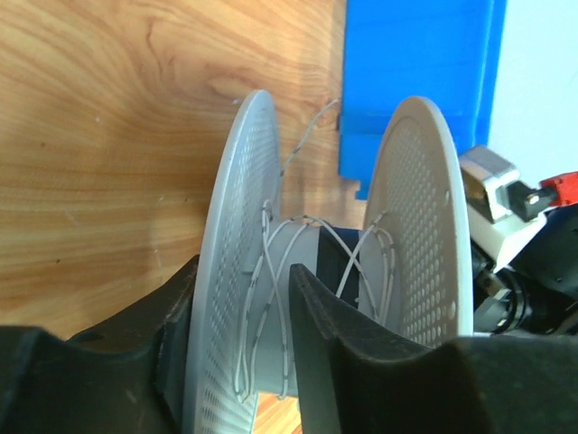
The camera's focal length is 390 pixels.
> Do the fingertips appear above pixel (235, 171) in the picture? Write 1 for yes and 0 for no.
0
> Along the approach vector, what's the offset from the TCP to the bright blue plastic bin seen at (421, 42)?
Around 227 millimetres
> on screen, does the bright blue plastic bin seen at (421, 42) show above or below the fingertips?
Above
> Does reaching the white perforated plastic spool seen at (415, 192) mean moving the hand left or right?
Right
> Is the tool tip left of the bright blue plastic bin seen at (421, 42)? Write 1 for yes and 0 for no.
1
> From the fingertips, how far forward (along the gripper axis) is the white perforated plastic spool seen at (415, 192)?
Around 32 millimetres
